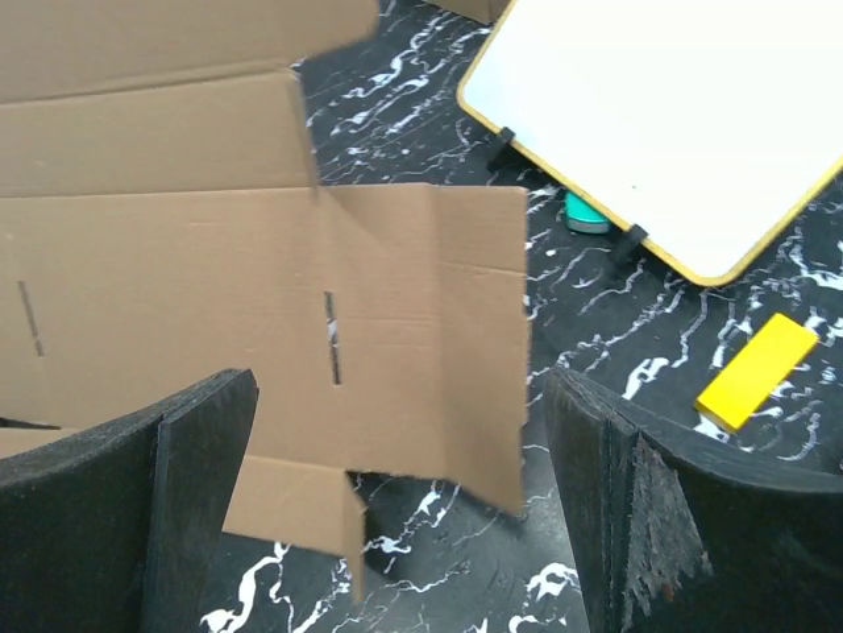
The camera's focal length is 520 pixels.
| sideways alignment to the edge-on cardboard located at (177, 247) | 145 millimetres left |
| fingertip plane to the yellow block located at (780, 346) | 117 millimetres |
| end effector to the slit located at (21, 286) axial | 185 millimetres |
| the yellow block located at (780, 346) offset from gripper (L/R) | 246 millimetres right |
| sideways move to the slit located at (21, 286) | 287 millimetres left |
